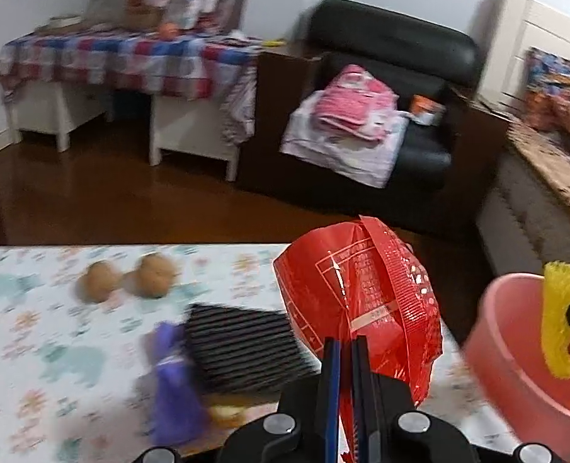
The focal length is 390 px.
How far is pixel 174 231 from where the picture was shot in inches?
49.70

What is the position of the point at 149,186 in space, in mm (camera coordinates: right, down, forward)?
(-538, -180, 1463)

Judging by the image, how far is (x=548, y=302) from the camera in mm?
227

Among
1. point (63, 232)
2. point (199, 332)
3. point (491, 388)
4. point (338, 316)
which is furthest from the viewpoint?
point (63, 232)

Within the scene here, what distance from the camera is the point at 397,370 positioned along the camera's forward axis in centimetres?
12.6

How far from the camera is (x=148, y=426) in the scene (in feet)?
0.772

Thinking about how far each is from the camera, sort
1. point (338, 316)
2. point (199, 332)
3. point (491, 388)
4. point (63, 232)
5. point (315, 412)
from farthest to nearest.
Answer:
1. point (63, 232)
2. point (491, 388)
3. point (199, 332)
4. point (338, 316)
5. point (315, 412)

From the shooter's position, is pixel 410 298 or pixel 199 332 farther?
pixel 199 332

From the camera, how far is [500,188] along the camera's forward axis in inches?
48.18

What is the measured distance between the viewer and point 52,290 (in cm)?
31.8

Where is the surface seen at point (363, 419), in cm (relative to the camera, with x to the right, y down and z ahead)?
(1.7, 4.3, 8.0)

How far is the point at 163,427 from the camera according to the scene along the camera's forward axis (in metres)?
0.227

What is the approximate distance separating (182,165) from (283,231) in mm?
600

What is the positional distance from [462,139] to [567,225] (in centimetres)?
52.7

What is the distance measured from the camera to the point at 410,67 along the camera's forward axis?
1579mm

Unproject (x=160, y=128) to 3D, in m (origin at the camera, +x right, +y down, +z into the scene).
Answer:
(-0.522, -0.425, 1.515)

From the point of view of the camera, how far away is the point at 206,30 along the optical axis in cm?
153.5

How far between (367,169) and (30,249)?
1.101 meters

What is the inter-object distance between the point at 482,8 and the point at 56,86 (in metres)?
2.054

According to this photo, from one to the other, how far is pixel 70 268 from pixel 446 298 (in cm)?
109.3

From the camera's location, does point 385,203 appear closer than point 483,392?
No

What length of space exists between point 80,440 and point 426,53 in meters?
1.805
